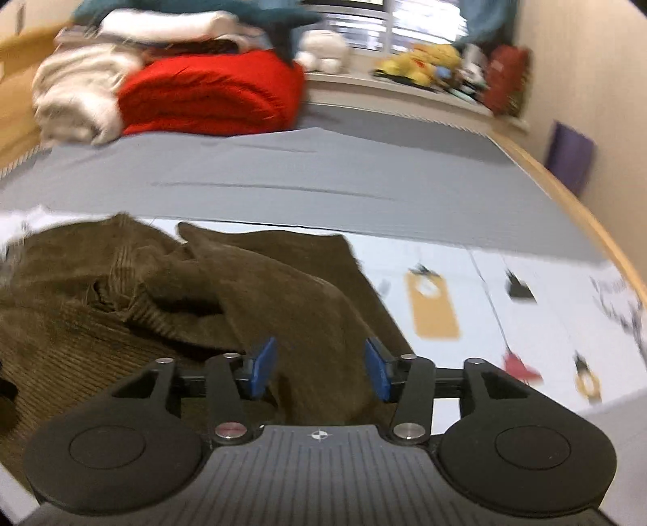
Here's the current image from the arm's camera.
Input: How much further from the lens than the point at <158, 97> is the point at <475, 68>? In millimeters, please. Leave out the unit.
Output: 367
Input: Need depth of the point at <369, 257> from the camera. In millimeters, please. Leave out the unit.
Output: 435
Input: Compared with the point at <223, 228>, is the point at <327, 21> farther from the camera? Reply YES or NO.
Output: YES.
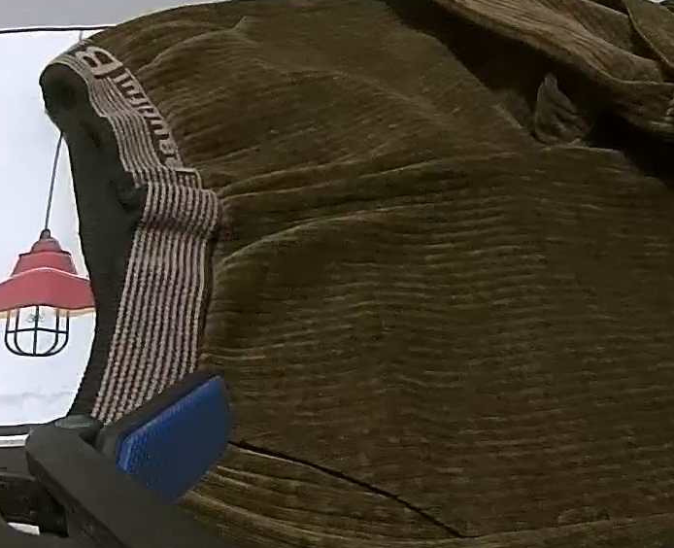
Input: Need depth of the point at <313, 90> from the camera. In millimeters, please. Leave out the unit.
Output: 420
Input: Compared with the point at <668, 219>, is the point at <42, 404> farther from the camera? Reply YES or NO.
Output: NO.
